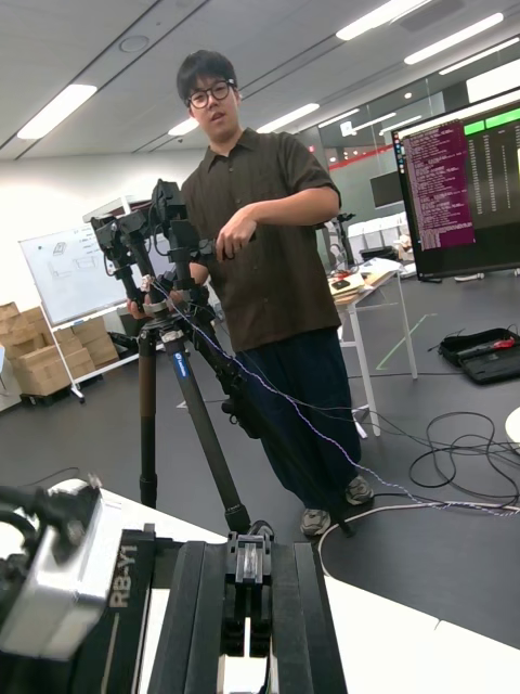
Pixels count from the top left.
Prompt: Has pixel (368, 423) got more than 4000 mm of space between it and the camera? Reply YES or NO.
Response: NO

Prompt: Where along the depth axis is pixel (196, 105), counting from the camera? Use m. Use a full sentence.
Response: Along the camera's viewing axis, pixel (196, 105) is 1.176 m out.

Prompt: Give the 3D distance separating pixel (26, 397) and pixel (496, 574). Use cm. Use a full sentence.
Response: The 3D distance between pixel (26, 397) and pixel (496, 574) comes to 448.9 cm.

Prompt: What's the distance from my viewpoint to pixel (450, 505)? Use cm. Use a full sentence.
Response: In this image, the depth of pixel (450, 505) is roughly 148.2 cm.

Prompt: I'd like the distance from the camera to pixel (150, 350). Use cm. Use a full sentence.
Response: Looking through the camera, pixel (150, 350) is about 107.7 cm away.

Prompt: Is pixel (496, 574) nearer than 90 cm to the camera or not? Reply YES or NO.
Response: NO

